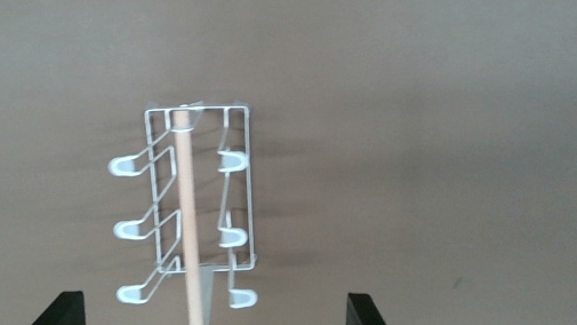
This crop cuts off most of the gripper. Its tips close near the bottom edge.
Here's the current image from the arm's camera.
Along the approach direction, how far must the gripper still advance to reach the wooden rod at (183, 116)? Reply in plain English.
Only counting the approach direction, the wooden rod at (183, 116) is forward of the fingertip plane by 25.1 cm.
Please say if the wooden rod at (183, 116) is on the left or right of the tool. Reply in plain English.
Measured against the claw, the wooden rod at (183, 116) lies left.
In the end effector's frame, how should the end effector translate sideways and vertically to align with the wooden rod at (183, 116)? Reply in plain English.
To line the gripper up with the wooden rod at (183, 116) in its own frame, it should move 4.5 cm left and 7.4 cm up.
